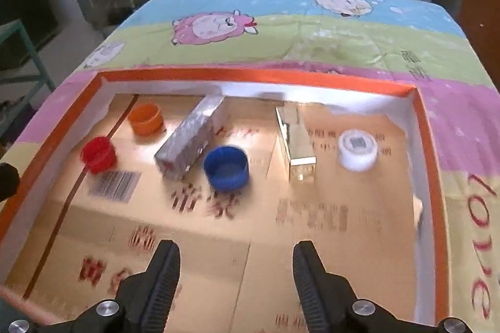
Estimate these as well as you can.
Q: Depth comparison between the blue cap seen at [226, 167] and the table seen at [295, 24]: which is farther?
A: The table
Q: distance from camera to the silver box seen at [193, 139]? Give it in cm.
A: 22.3 centimeters
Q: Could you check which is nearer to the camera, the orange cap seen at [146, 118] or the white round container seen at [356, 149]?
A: The white round container
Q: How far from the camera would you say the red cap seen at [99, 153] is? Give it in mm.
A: 242 millimeters
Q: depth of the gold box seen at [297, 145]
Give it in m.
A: 0.206 meters
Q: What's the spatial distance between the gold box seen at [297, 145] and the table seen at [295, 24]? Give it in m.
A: 0.233 meters
